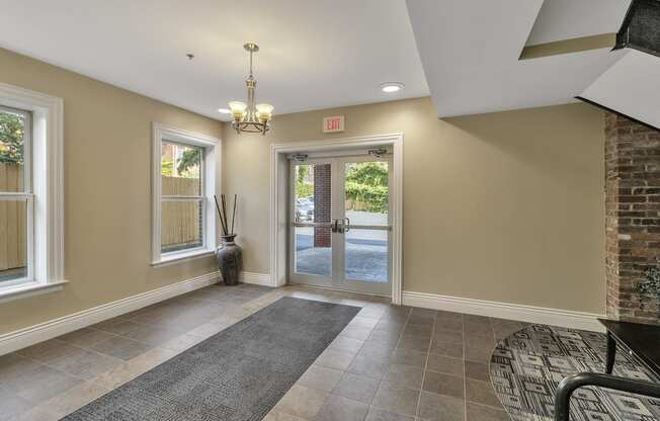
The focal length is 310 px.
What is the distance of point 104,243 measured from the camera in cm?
345

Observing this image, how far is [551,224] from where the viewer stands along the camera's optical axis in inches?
133

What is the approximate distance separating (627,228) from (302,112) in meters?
3.88

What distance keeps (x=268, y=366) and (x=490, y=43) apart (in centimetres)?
284

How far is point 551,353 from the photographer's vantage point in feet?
8.94

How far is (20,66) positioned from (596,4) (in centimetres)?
441

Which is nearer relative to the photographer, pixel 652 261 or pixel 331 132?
pixel 652 261

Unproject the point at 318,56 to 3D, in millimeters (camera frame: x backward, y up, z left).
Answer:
(-2789, 1368, 103)

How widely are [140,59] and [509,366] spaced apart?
13.5ft

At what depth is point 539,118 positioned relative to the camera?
340 centimetres

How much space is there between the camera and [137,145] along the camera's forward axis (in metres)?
3.77

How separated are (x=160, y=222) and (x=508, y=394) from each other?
13.4 ft

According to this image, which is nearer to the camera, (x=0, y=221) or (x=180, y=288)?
(x=0, y=221)

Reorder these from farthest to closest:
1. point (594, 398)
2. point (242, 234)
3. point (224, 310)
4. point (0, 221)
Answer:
1. point (242, 234)
2. point (224, 310)
3. point (0, 221)
4. point (594, 398)

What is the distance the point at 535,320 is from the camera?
11.2 feet

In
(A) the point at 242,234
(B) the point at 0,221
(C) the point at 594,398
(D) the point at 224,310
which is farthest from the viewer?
(A) the point at 242,234

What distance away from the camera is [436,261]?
3.84m

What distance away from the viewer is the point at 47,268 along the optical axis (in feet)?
9.75

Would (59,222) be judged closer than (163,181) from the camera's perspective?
Yes

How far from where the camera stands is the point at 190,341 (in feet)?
9.65

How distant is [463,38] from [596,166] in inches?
91.1

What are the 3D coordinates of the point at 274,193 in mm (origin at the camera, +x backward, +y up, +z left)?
(-4715, 250, 827)

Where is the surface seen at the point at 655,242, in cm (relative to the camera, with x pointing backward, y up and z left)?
(-285, -29, -295)
